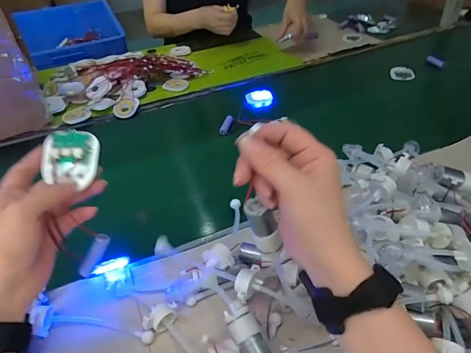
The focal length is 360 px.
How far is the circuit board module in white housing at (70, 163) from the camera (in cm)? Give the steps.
Edge pixels: (78, 130), (78, 190)
Physical size ≈ 5.5 cm
Size in pixels = 190 − 130 = 60 px
Depth = focal length × physical size / size in pixels = 360 × 5.5 / 60 = 33.0 cm
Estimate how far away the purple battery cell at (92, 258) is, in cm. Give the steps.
Edge pixels: (104, 234), (83, 277)
Physical size ≈ 5.1 cm
Size in pixels = √((104 − 83)² + (277 − 234)²) = 48 px
Depth = focal length × physical size / size in pixels = 360 × 5.1 / 48 = 38.2 cm
